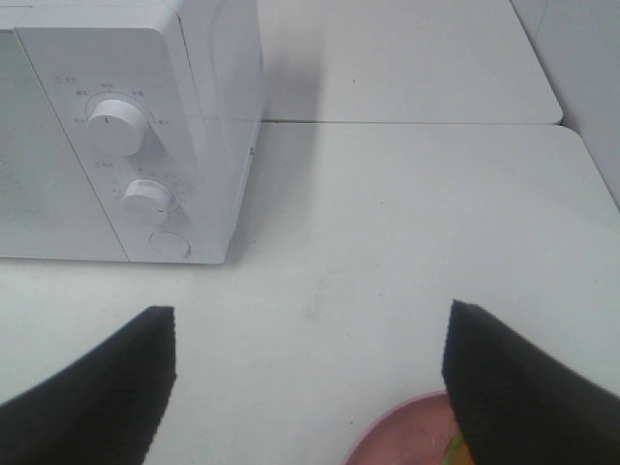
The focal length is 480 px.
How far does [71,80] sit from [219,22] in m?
0.144

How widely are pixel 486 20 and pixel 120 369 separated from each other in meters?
0.868

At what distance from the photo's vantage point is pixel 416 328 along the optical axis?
0.431 m

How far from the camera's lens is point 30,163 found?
0.385 meters

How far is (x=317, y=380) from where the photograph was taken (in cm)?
40.0

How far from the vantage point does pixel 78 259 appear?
47.5 cm

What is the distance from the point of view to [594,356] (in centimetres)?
41.1

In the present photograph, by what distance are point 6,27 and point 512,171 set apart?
504mm

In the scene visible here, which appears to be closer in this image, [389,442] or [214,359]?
[389,442]

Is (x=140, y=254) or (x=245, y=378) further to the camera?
(x=140, y=254)

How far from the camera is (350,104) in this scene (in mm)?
664

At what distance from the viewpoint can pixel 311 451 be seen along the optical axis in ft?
1.193

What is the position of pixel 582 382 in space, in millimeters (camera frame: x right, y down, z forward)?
(45, 28, 81)

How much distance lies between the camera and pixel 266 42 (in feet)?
2.578

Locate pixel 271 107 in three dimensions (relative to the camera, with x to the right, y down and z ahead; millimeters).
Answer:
(-52, -146, 664)

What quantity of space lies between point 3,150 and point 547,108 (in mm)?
621

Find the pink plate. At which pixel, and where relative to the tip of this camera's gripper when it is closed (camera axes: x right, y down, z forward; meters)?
[396, 435], offset (0.063, 0.131, 0.236)
